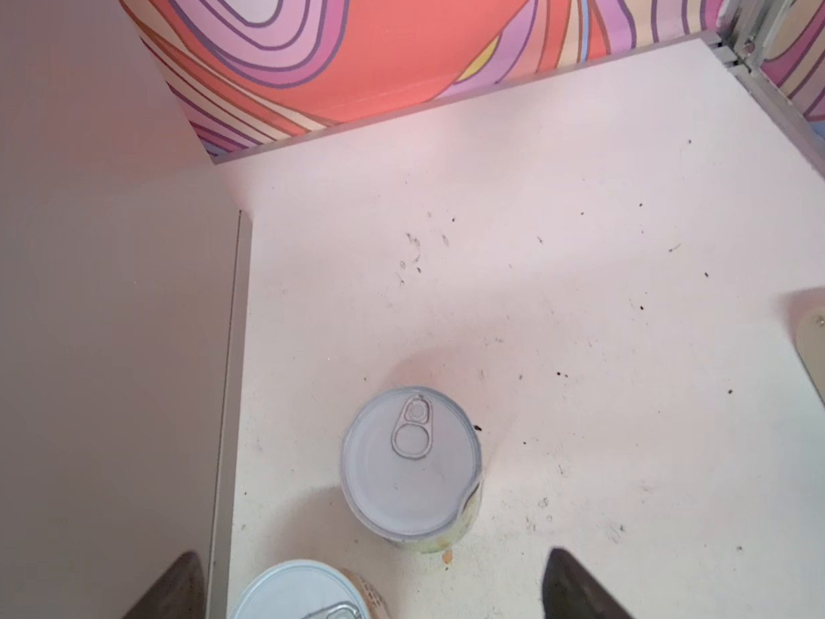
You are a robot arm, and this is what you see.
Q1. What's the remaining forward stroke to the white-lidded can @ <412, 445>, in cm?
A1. 12.3

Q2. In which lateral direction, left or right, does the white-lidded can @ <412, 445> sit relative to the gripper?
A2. right

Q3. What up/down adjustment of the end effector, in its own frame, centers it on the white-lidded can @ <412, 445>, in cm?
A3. down 7.7

